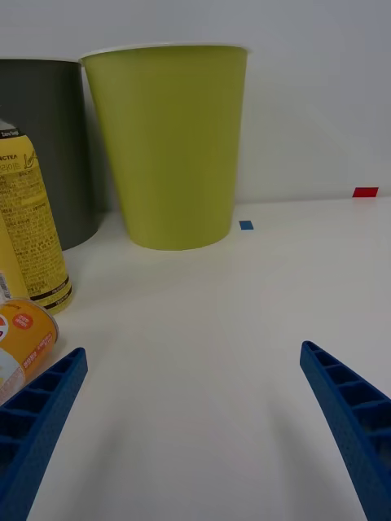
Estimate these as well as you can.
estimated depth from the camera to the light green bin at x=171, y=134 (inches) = 13.8
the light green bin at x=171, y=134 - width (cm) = 16.8
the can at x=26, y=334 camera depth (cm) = 22.6
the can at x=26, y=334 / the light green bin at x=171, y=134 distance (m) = 0.248
